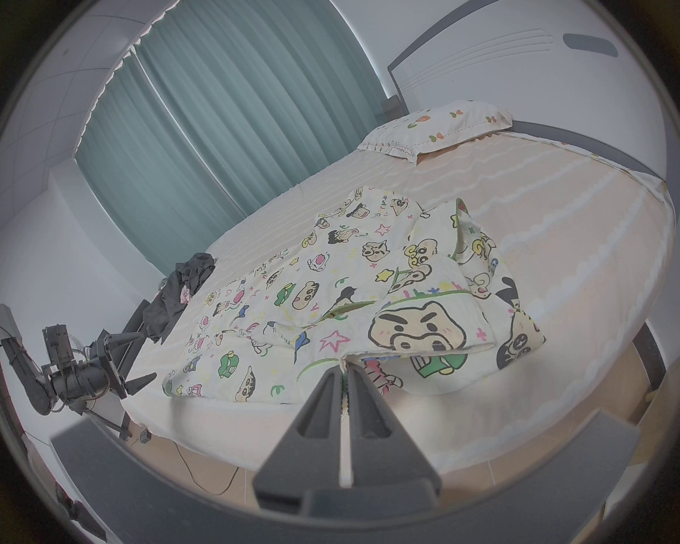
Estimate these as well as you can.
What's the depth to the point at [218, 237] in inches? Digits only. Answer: 68.7
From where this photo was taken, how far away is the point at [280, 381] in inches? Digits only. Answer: 7.0
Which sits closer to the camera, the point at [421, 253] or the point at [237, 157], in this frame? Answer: point at [421, 253]
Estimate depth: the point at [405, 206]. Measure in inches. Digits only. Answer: 10.8
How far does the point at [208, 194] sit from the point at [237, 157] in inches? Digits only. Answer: 18.7
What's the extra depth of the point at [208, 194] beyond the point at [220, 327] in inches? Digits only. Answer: 44.4
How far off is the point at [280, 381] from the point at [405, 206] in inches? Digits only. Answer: 11.7
